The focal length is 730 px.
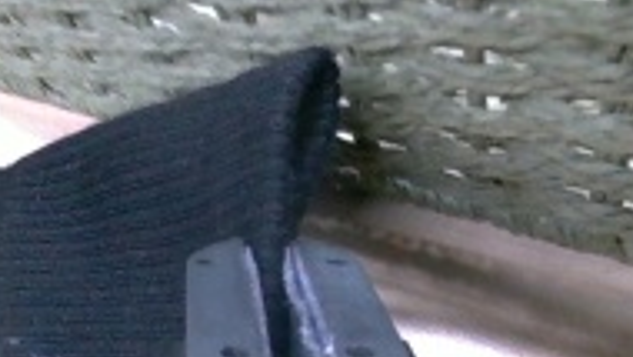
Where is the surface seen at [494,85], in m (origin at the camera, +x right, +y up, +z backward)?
(0.028, 0.015, -0.124)

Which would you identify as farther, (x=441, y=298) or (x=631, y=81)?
(x=441, y=298)

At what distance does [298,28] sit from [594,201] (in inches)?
2.32

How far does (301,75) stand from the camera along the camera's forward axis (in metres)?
0.112

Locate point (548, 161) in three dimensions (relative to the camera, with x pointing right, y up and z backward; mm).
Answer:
(38, 2, -131)

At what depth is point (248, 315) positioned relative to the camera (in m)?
0.084

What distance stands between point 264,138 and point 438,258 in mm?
57

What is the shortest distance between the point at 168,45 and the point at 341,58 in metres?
0.049

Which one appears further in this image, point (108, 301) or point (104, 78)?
point (104, 78)

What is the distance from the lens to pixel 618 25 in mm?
105

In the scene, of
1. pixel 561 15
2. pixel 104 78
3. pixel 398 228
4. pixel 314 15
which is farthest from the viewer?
pixel 104 78

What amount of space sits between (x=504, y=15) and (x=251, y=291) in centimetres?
5.6

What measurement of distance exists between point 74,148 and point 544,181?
95mm

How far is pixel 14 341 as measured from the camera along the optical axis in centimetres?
14.4

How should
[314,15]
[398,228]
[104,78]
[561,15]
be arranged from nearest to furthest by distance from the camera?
[561,15]
[314,15]
[398,228]
[104,78]

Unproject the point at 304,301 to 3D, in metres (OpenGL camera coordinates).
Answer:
(-0.002, -0.016, -0.091)

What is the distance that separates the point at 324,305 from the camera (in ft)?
0.285

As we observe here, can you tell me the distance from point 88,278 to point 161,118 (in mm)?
36

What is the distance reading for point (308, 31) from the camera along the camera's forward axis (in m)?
0.128

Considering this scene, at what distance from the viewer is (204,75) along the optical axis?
0.161 metres

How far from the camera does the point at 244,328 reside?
8.1 centimetres

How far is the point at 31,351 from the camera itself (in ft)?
0.457

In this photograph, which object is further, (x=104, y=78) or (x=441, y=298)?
(x=104, y=78)
